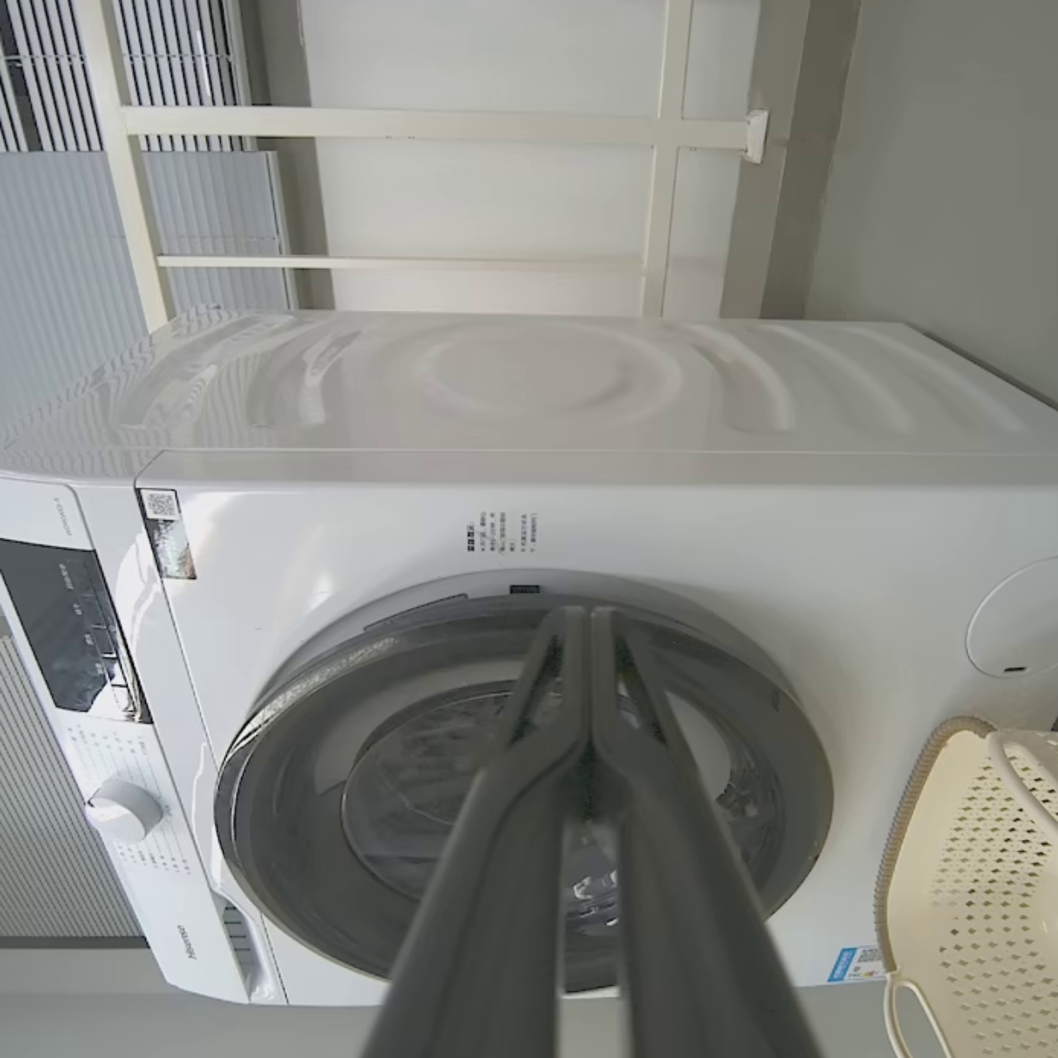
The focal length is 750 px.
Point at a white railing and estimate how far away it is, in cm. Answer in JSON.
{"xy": [665, 133], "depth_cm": 109.3}
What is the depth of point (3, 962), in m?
2.050
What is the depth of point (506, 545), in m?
0.475
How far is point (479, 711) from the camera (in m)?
0.535
